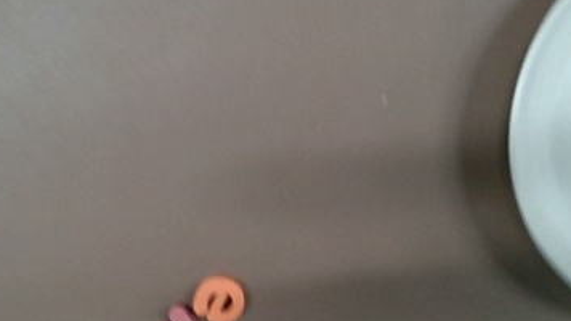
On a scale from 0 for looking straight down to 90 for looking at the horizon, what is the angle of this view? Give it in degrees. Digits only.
8
